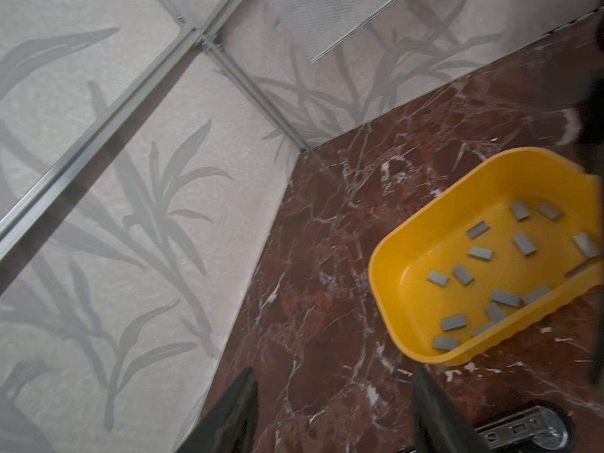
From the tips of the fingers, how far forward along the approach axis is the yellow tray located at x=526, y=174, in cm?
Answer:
The remaining forward travel before the fingers are even with the yellow tray located at x=526, y=174 is 26.4 centimetres.
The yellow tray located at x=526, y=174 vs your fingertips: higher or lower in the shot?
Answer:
In the shot, the yellow tray located at x=526, y=174 appears higher than the fingertips.
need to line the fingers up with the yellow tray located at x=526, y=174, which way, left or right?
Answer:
Relative to the end effector, the yellow tray located at x=526, y=174 falls on the right.
